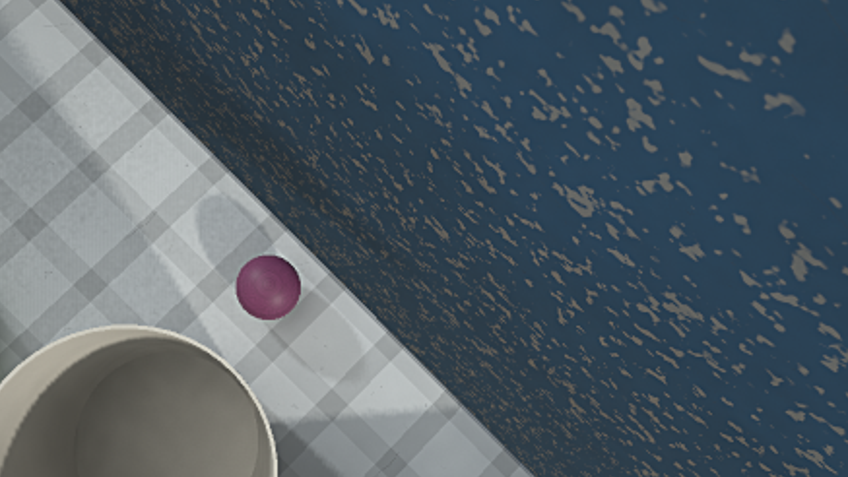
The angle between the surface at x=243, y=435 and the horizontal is 0°.
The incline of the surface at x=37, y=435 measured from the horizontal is 88°.
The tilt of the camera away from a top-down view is 15°.
